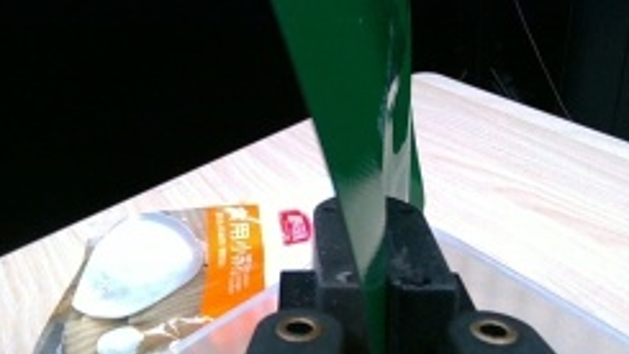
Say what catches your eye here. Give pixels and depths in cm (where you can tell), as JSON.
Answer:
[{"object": "green snack bag", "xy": [345, 55]}, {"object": "orange-and-white food packet", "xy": [142, 280], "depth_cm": 34.5}, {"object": "clear plastic bin", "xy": [548, 324]}]

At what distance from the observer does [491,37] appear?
138.7 centimetres

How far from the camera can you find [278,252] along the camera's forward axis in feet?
1.20

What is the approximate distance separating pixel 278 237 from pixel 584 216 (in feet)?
0.67

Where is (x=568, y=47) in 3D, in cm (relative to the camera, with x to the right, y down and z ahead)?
(59.0, -30.1, 131.3)

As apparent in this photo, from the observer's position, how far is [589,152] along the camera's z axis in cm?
43.5

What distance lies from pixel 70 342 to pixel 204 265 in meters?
0.09

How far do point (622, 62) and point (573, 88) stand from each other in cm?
13.2

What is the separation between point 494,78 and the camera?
1427 mm

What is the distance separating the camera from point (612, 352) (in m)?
0.18

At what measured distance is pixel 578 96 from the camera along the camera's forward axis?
134.1cm

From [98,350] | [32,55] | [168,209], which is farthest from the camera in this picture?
[32,55]

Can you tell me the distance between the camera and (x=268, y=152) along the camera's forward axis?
19.83 inches

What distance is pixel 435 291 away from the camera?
2.82 inches

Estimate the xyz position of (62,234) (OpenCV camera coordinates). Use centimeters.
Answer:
(-20.1, 4.6, 44.0)

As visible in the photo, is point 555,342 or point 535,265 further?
point 535,265

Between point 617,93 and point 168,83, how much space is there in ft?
3.34

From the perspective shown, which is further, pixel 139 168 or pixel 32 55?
pixel 139 168
